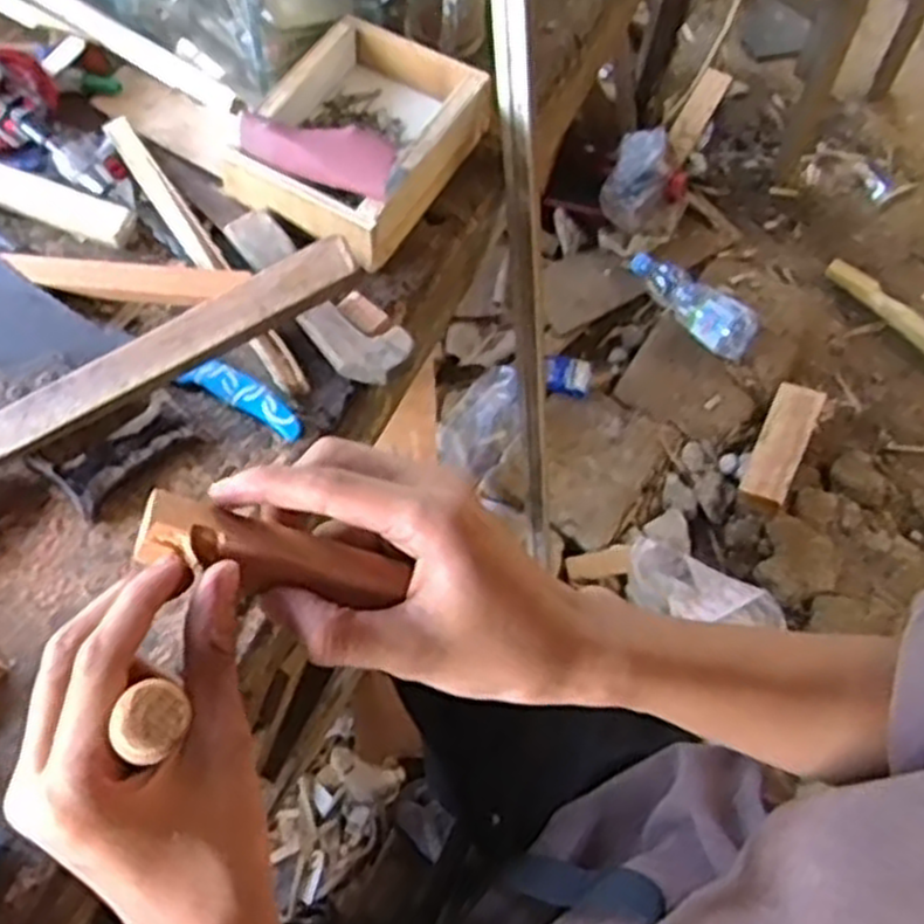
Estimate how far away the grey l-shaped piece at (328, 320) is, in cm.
63.2
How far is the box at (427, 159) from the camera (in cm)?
67.6
